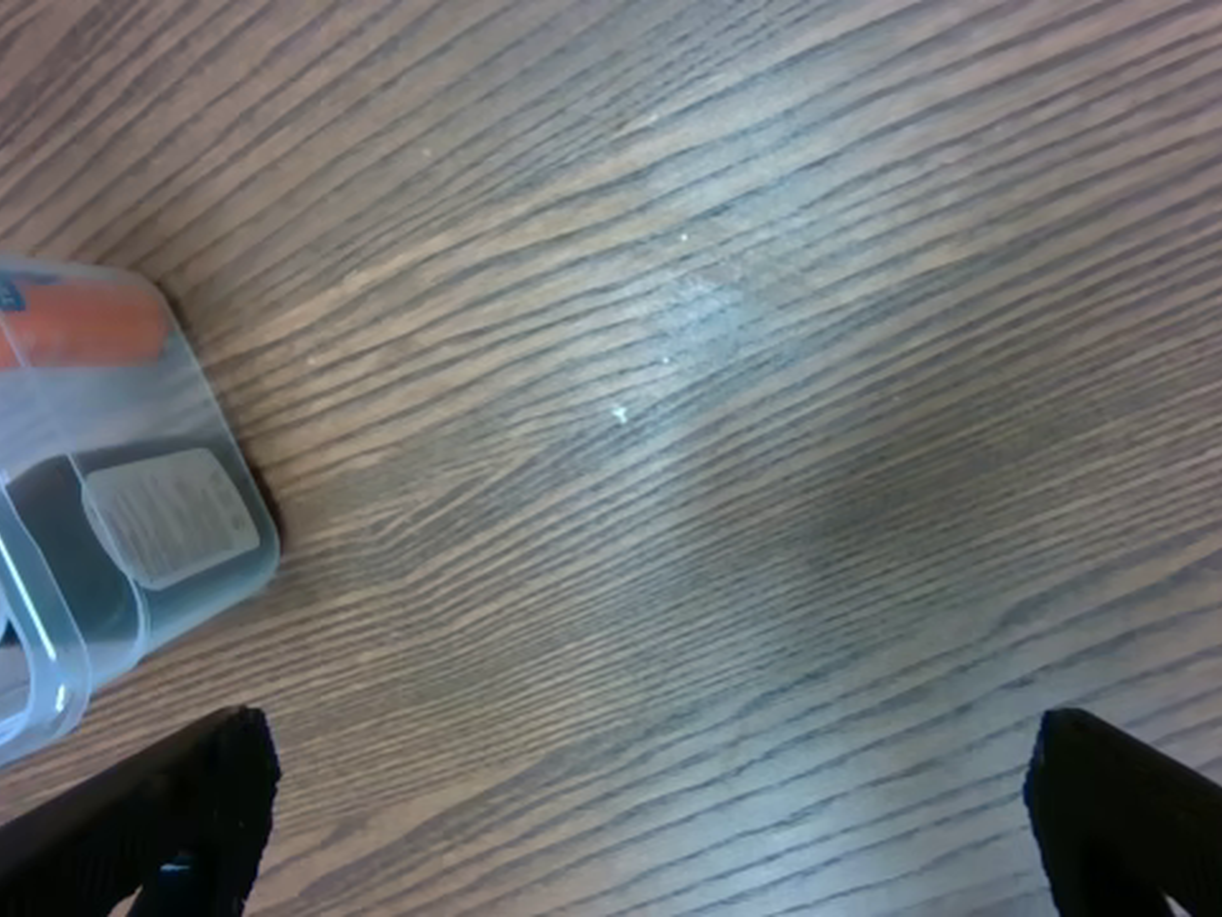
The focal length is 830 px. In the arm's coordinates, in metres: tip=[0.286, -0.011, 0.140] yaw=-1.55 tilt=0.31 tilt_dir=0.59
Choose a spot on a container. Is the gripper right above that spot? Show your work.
Container: pixel (21, 431)
Going straight down, the gripper lands at: (730, 490)
Offset right in the picture ≈ -0.161 m
Offset up in the picture ≈ 0.023 m
Picture right, in the arm's axes = (cos(yaw), sin(yaw)) = (cos(-1.55), sin(-1.55)) = (0.021, -1.000)
Picture up, in the arm's axes = (-sin(yaw), cos(yaw)) = (1.000, 0.021)
Move = offset right × picture right + offset up × picture up = -0.161 × (0.021, -1.000) + 0.023 × (1.000, 0.021) = (0.020, 0.161) m
Target = tip + move = (0.286, -0.011) + (0.020, 0.161) = (0.306, 0.150) m
Length of the move = √(0.020² + 0.161²) = 0.162 m
Lined up (within 0.02 m)? 0.162 ≥ 0.02, so no
